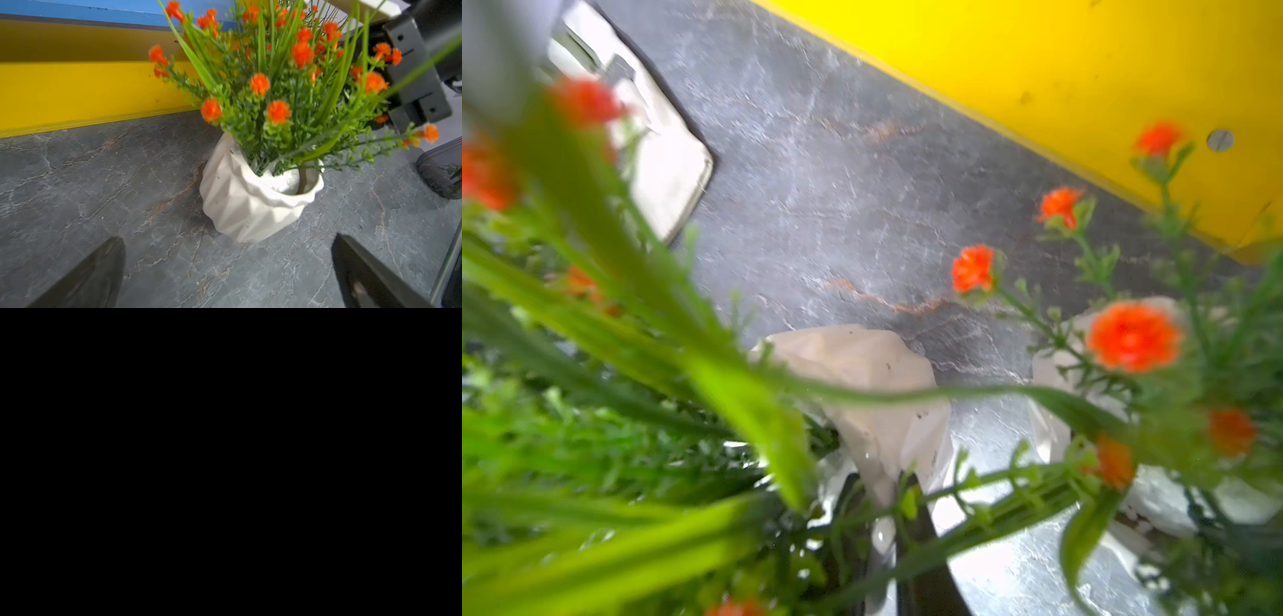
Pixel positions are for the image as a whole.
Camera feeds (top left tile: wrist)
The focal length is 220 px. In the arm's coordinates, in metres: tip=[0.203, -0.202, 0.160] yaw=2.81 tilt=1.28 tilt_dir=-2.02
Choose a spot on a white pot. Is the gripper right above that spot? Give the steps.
White pot: at (246, 201)
Where the gripper would land: (165, 304)
Error right in the image: about 0.031 m
Error up in the image: about 0.045 m
Image right, in the arm's axes = (cos(yaw), sin(yaw)) = (cos(2.81), sin(2.81)) = (-0.946, 0.326)
Image up, in the arm's axes = (-sin(yaw), cos(yaw)) = (-0.326, -0.946)
Move = error right * image right + error up * image up = 0.031 * (-0.946, 0.326) + 0.045 * (-0.326, -0.946) = (-0.044, -0.032) m
New position = tip + move = (0.203, -0.202) + (-0.044, -0.032) = (0.159, -0.234) m
Length of the move = sqrt((-0.044)^2 + (-0.032)^2) = 0.054 m
Lined up (within 0.02 m)? 0.054 >= 0.02, so no
